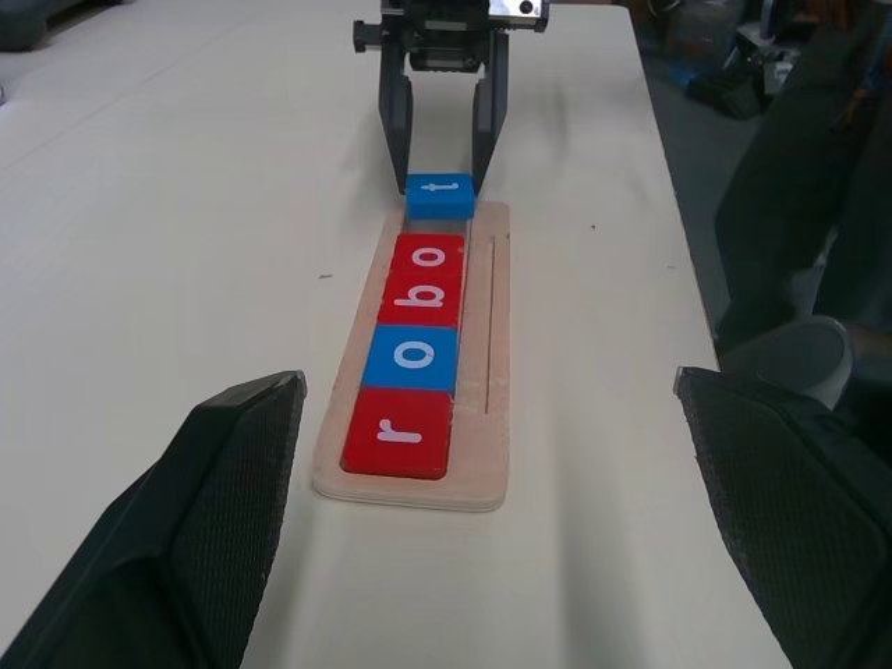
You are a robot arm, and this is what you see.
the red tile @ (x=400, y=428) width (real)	3.3 cm
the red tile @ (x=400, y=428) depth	18.0 cm
